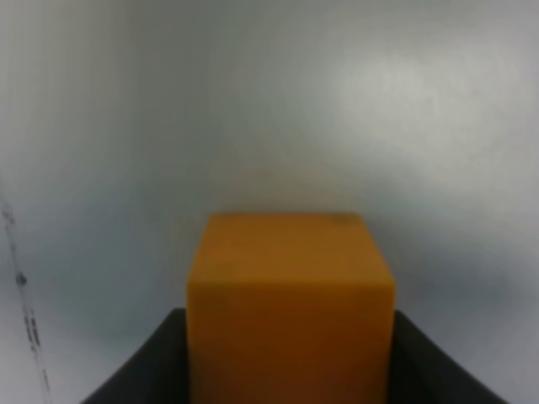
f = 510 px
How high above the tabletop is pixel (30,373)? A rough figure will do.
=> about 0.00 m
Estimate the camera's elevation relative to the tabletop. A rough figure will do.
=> about 0.12 m
